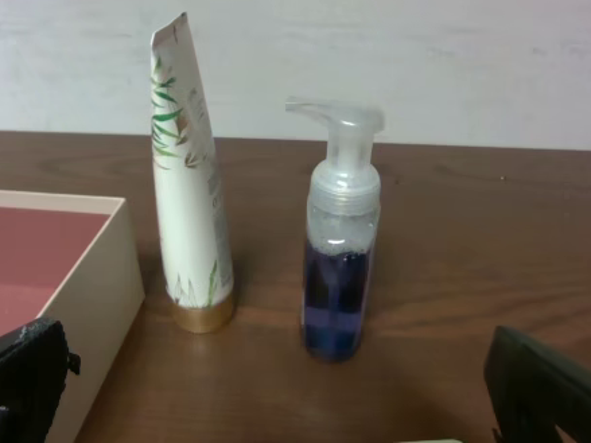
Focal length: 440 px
Measured against the claw, the pump bottle at column 345, row 179 lies right.
The gripper's remaining advance to be level with the pump bottle at column 345, row 179 is 0.159 m.
